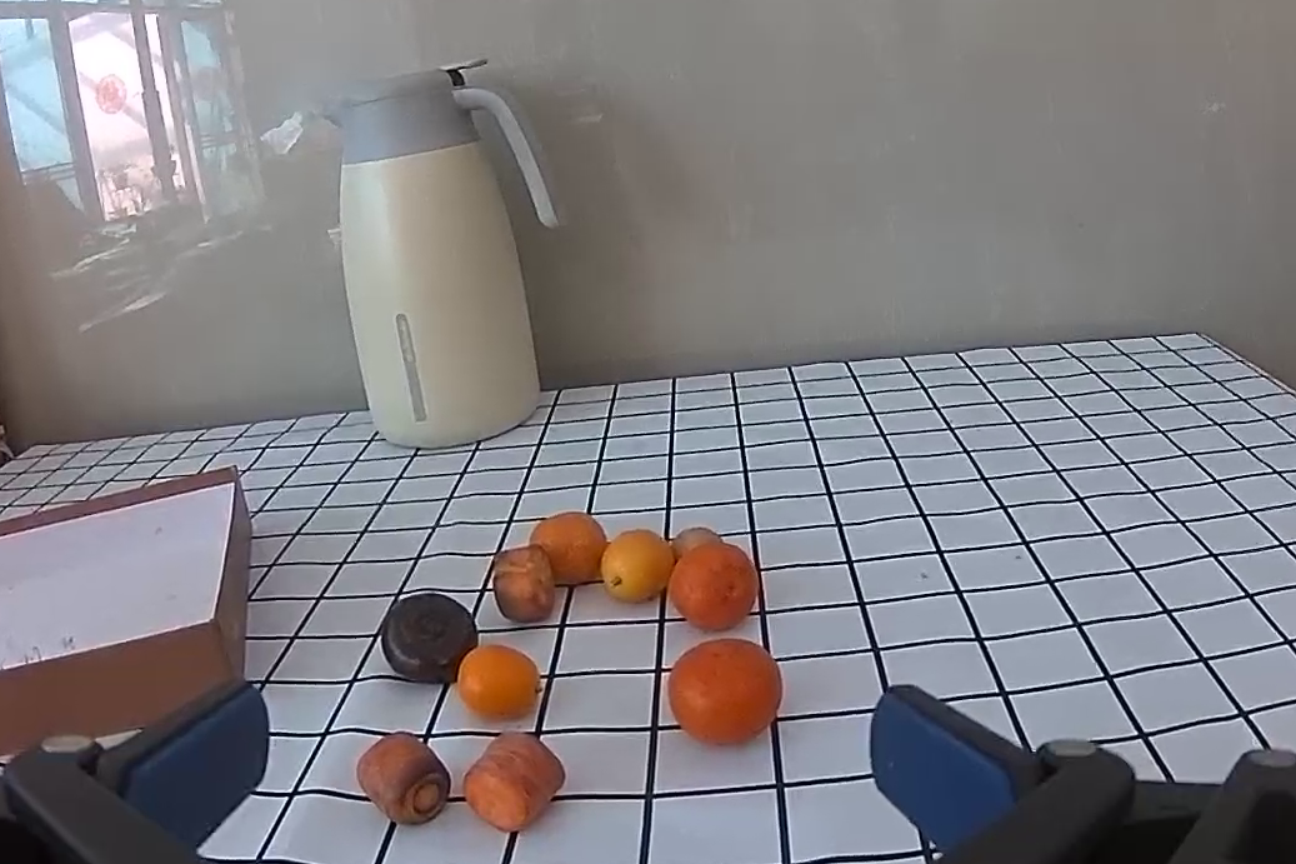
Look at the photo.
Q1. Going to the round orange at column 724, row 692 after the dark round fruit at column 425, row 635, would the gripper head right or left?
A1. Right.

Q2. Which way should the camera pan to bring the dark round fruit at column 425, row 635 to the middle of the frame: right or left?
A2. Left.

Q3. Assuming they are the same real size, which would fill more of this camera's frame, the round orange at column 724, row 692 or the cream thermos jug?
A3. The round orange.

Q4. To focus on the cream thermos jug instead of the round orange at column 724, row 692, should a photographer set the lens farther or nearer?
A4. Farther.

